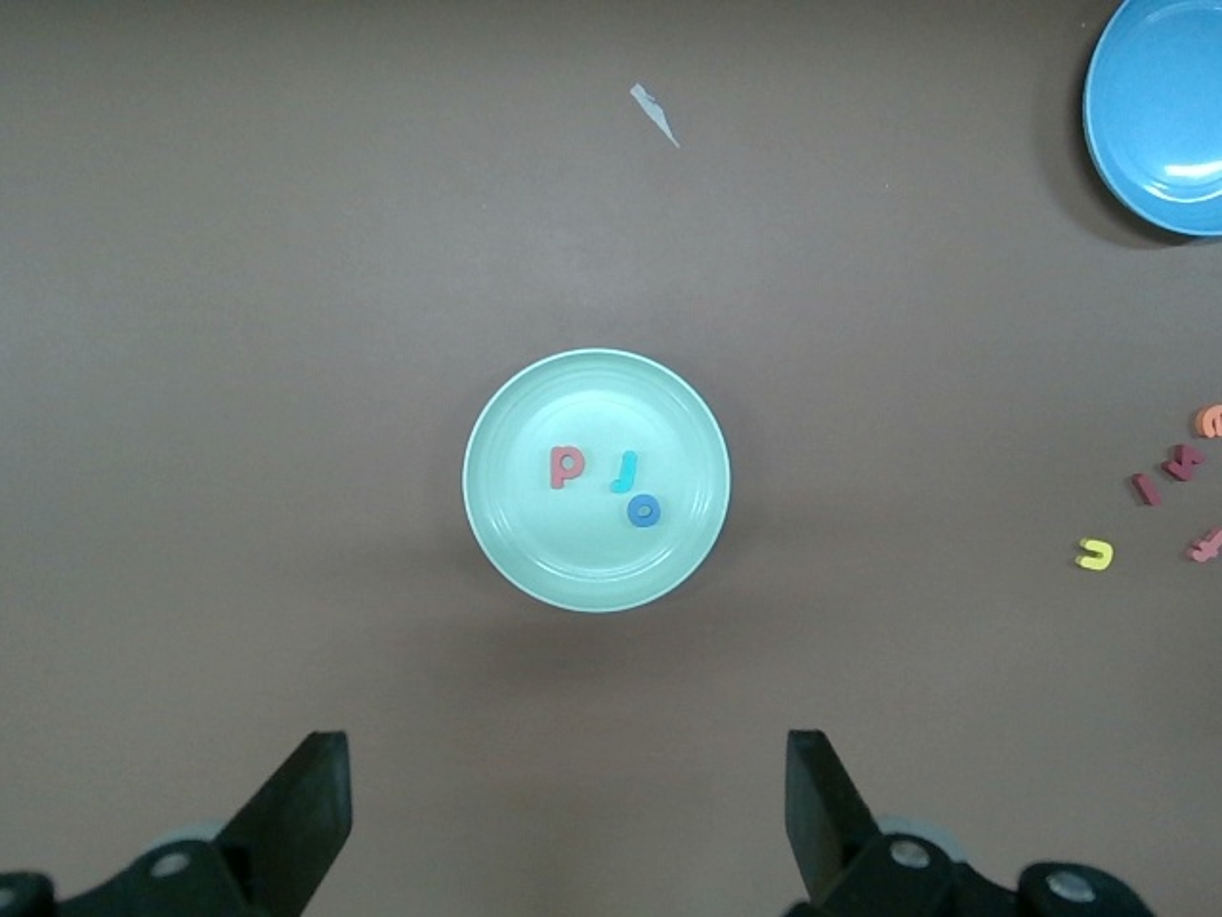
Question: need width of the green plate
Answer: 19.8 cm.

